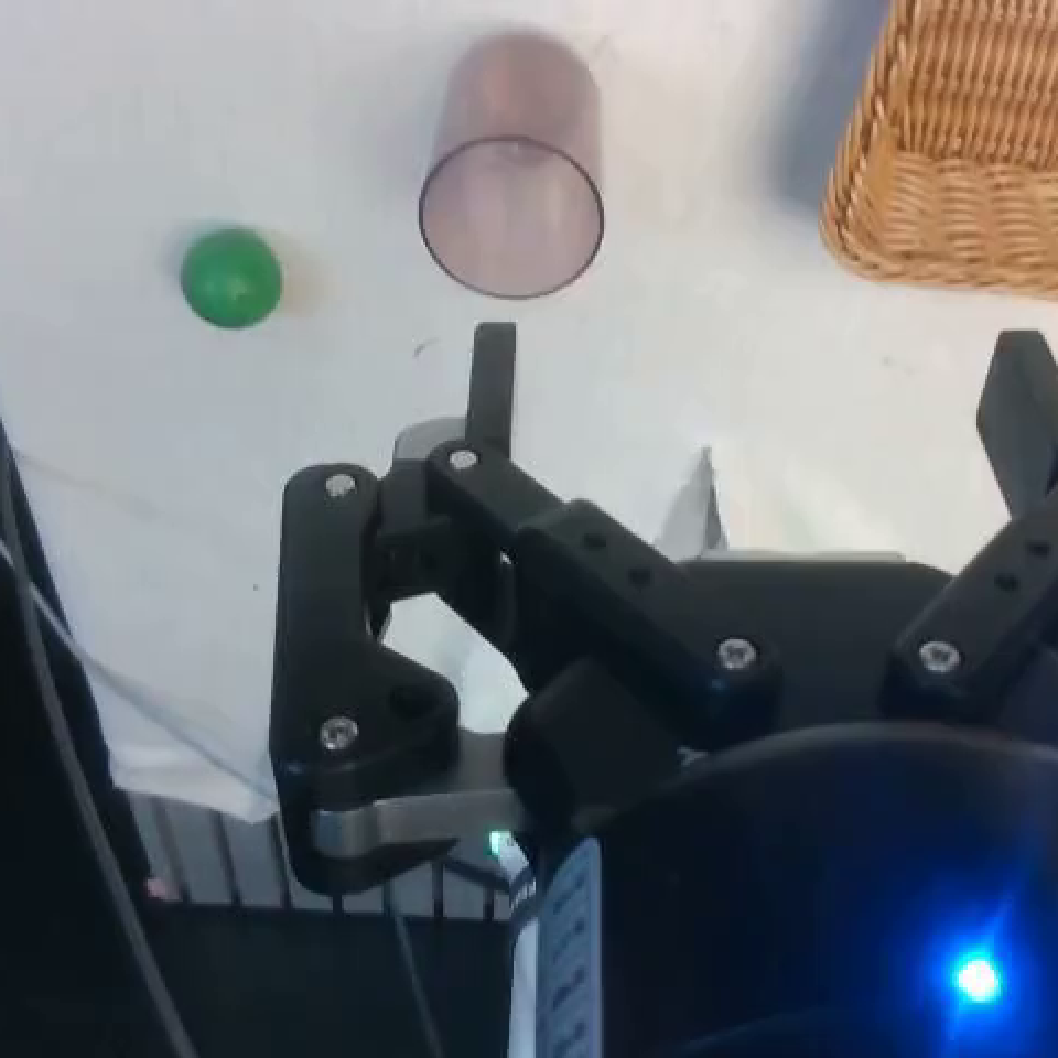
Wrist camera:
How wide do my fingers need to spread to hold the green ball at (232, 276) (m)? about 0.044 m
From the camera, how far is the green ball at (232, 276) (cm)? about 59.7 cm
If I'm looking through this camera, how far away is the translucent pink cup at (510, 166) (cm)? about 47.9 cm
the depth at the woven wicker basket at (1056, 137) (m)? about 0.554 m
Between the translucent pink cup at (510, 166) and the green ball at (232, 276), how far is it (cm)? about 17.4 cm
